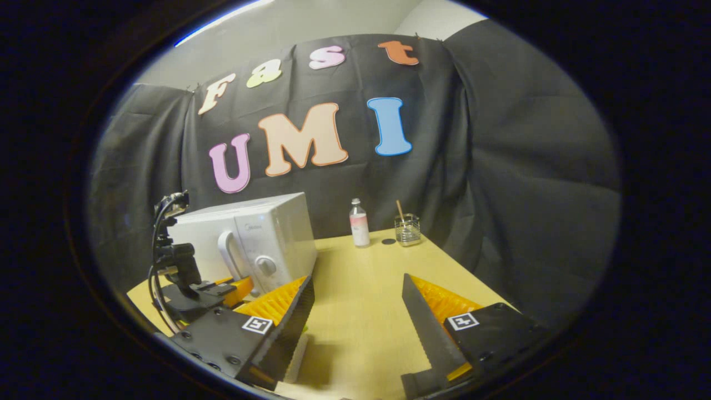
Depth estimate for the microwave at (x=260, y=233), please. In millimeters, please.
Answer: 279
the yellow wooden table at (x=361, y=289) further from lens than the small bottle at (x=359, y=221)
(Y/N)
Answer: N
How far is the stick at (x=400, y=210) from me, looking through this camera? In millimeters, please.
Answer: 658
Where along the depth axis is the spot at pixel (x=379, y=123), counting from the camera? In millimeters, please.
Answer: 678
